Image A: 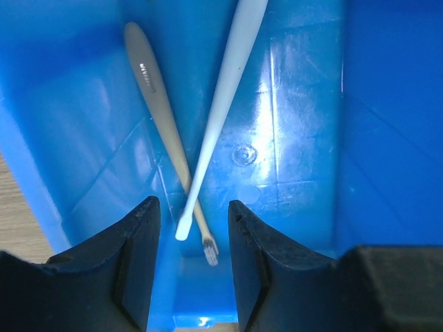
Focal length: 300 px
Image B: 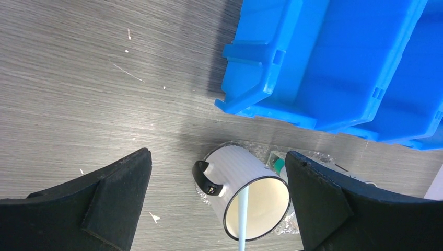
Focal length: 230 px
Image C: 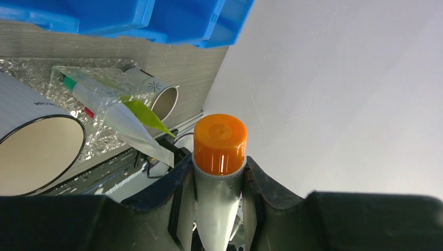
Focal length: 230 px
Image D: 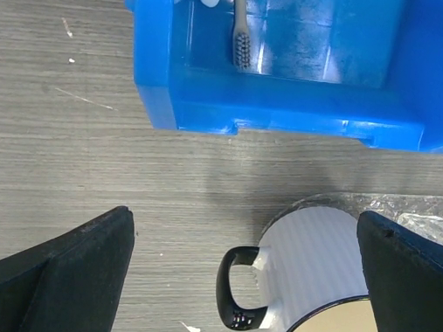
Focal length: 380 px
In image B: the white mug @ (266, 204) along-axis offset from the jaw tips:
3 cm
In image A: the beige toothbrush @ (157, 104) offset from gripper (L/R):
left 2 cm
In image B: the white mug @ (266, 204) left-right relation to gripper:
right
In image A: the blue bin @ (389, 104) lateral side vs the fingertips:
right
